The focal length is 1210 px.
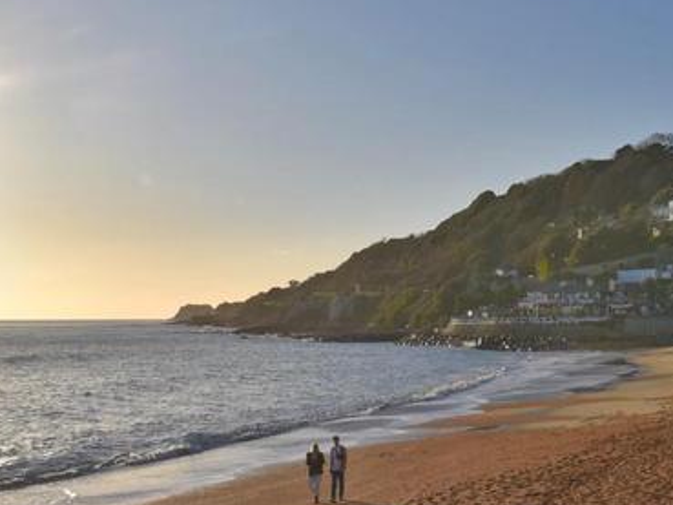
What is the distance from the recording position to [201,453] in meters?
37.4

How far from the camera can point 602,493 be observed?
19365mm

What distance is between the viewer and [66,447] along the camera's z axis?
39866mm

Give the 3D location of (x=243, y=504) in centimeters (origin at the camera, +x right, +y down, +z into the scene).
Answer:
(-189, 510, 2473)

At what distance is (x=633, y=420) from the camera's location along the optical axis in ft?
120

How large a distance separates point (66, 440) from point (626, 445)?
22049 millimetres

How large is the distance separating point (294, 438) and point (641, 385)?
22.2 m

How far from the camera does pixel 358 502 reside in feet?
75.1

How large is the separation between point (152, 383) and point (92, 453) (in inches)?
1422

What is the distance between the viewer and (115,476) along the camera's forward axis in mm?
32226

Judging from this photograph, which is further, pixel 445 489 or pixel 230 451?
pixel 230 451

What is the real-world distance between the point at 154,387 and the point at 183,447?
1280 inches

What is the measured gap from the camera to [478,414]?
4571 cm

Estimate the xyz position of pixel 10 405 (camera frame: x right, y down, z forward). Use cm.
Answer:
(-1599, 750, 5953)

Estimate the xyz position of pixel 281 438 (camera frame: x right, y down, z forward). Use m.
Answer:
(-1.84, 6.24, 40.87)

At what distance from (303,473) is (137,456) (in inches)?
348

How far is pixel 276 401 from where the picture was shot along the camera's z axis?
58.8 m

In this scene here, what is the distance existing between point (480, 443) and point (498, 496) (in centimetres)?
1312

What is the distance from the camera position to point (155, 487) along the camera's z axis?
96.8 ft
